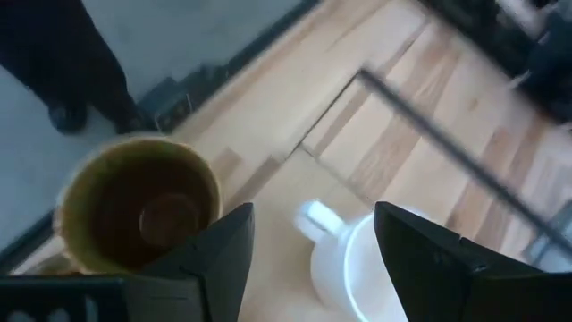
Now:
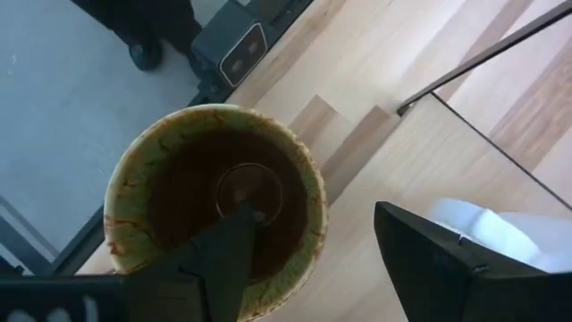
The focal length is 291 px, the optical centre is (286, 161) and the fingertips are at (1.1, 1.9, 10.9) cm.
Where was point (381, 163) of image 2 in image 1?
[269, 192]
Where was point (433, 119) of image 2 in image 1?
[303, 165]
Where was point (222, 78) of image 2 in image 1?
[155, 128]
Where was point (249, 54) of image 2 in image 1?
[178, 114]
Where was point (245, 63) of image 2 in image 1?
[174, 120]
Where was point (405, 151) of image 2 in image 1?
[285, 184]
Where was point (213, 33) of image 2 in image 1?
[153, 97]
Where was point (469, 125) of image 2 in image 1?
[331, 172]
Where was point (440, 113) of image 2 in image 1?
[307, 162]
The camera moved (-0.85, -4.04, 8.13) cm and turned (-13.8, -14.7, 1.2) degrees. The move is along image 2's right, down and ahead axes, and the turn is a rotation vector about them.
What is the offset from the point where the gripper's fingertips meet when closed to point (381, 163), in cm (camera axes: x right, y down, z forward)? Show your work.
In image 1: (269, 192)
Lens distortion: small
With the camera's turn undone = (269, 192) rotated by (13.8, 14.7, -1.2) degrees = (345, 121)
Parallax in y = 121 − 163 = -42 px
Pixels from centre = 121 − 161 = -40 px
Depth = (focal length × move down − pixels from centre × move ahead) ÷ parallax = (291 × (-4.04) − (-40) × 8.13) ÷ (-42) = (-1175.64 − (-325.2)) ÷ (-42) = -850.44 ÷ (-42) = 20.2 cm
Right of the camera = (x − centre x) × depth ÷ focal length = (381 − 286) × 20.2 ÷ 291 = 6.6 cm
Down from the camera = (y − centre y) × depth ÷ focal length = (163 − 161) × 20.2 ÷ 291 = 0.1 cm
Offset = (right, down, depth) − fingertips = (6.6, 0.1, 20.2) − (1.1, 1.9, 10.9) = (5.5, -1.8, 9.3) cm
Between the fingers? no
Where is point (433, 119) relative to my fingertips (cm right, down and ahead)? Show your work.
In image 1: (303, 165)
Lens distortion: small
With the camera's turn undone = (303, 165) rotated by (13.8, 14.7, -1.2) degrees = (382, 90)
Parallax in x = 382 − 433 = -51 px
Pixels from centre = 382 − 286 = 96 px
Depth = (focal length × move right − pixels from centre × move ahead) ÷ parallax = (291 × (-0.85) − 96 × 8.13) ÷ (-51) = (-247.35 − 780.48) ÷ (-51) = -1027.83 ÷ (-51) = 20.2 cm
Right of the camera = (x − centre x) × depth ÷ focal length = (433 − 286) × 20.2 ÷ 291 = 10.2 cm
Down from the camera = (y − centre y) × depth ÷ focal length = (119 − 161) × 20.2 ÷ 291 = -2.9 cm
Offset = (right, down, depth) − fingertips = (10.2, -2.9, 20.2) − (1.1, 1.9, 10.9) = (9.1, -4.8, 9.3) cm
Between the fingers? no
